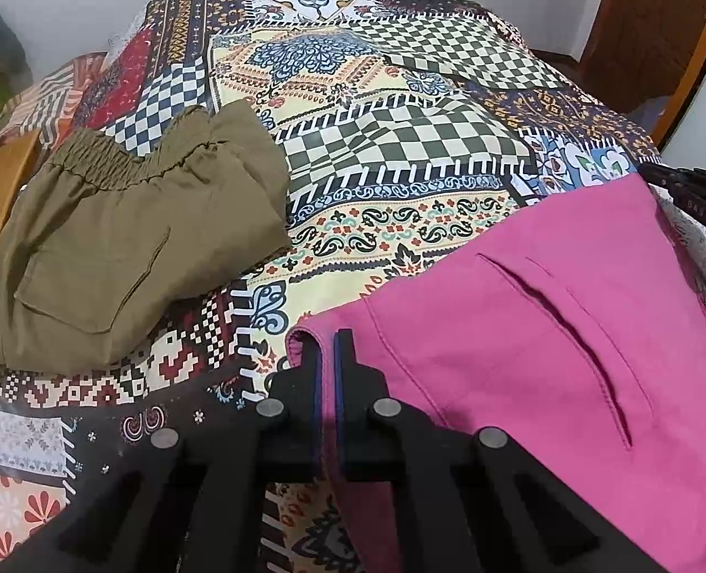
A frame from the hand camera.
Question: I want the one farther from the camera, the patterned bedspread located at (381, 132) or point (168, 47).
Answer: Point (168, 47).

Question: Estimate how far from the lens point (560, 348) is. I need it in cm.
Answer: 10.5 centimetres.

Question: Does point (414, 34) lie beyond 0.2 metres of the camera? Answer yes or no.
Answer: Yes.

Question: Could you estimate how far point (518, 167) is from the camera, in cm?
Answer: 21.2 centimetres.

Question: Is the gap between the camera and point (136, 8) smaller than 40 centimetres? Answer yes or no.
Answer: No.

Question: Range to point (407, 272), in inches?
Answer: 6.3 inches.

